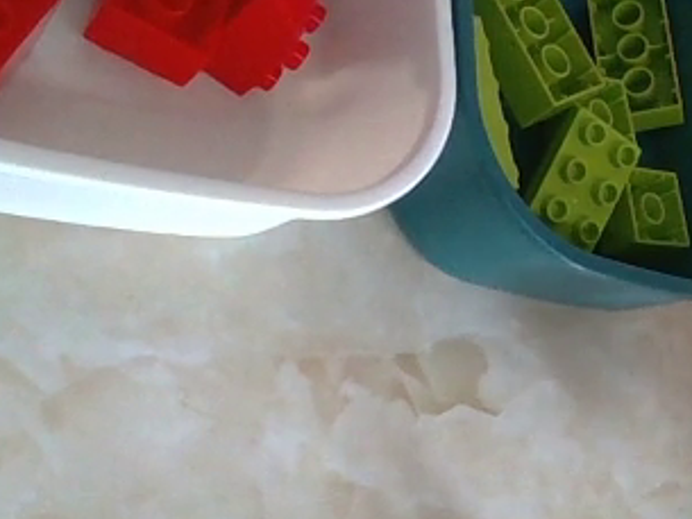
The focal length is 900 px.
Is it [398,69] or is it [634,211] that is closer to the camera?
[398,69]

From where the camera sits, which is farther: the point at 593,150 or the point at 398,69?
the point at 593,150

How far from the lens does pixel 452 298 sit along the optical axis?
1.022 ft

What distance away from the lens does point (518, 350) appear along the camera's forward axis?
12.67 inches

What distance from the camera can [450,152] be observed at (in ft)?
0.84

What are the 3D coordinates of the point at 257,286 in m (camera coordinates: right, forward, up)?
(-0.026, 0.271, -0.008)

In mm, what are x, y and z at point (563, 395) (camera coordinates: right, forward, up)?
(81, 328, -51)

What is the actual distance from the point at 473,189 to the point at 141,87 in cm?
10.1

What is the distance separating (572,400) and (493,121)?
0.11m

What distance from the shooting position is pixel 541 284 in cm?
29.0

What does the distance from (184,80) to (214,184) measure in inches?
3.05

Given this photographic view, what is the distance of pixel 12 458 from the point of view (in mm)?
223

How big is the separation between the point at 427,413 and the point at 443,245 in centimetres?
5.6

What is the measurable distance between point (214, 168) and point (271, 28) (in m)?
0.05

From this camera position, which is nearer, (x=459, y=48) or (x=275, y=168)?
(x=459, y=48)

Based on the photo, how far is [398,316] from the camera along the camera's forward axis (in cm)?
29.6

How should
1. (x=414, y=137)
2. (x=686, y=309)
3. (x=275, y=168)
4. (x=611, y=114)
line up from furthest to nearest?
(x=686, y=309)
(x=611, y=114)
(x=275, y=168)
(x=414, y=137)

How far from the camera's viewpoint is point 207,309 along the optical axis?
10.26 inches

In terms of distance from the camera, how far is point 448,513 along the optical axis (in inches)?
11.29

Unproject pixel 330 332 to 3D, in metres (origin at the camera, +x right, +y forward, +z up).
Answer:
(-0.004, 0.281, -0.023)

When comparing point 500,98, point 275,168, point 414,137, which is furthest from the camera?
point 500,98

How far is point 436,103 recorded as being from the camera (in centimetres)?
24.1

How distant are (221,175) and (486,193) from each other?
80 mm
